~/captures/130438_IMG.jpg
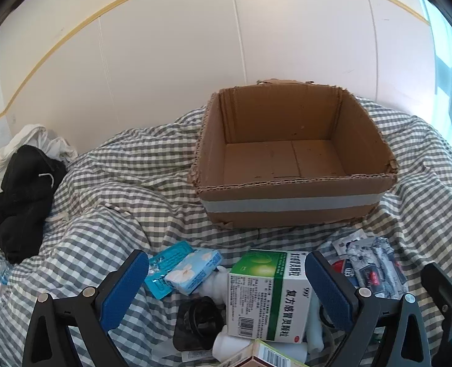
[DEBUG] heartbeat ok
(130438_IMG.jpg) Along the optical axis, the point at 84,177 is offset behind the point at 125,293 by 32.4 centimetres.
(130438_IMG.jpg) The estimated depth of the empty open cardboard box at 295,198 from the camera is 21.0 centimetres.
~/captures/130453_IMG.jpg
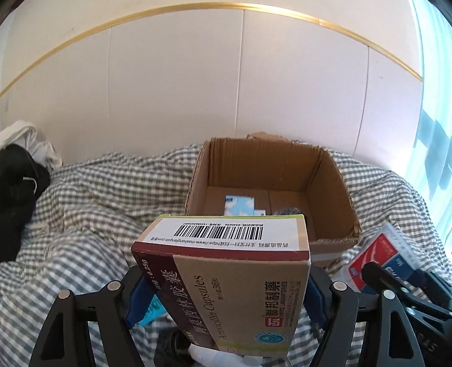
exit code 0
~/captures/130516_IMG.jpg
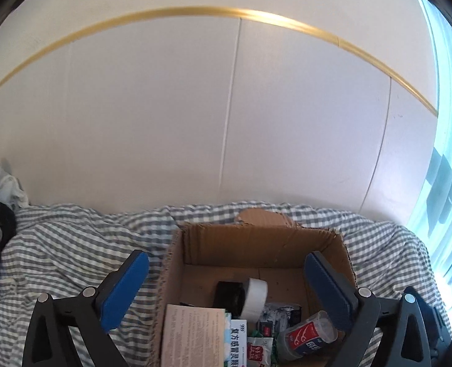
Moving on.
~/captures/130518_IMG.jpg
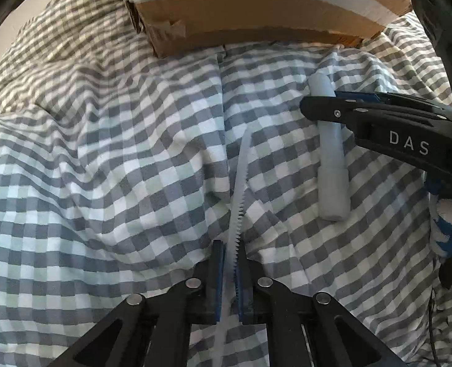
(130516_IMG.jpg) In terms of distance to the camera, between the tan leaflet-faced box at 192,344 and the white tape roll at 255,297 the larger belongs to the white tape roll.
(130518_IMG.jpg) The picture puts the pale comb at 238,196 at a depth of 11.1 centimetres.
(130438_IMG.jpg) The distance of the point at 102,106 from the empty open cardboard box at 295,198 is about 62.9 centimetres.
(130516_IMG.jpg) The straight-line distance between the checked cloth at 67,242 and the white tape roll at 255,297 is 39.1 centimetres.
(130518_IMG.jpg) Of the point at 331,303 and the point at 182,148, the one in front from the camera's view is the point at 331,303.
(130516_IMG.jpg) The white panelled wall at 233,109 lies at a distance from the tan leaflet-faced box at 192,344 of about 37.2 centimetres.
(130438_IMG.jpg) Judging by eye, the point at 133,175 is 41.9 centimetres from the camera.
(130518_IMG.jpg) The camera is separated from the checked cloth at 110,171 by 11.1 centimetres.
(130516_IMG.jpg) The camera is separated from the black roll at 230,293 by 28.5 centimetres.
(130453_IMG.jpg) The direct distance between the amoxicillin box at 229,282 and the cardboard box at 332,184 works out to 35.0 centimetres.
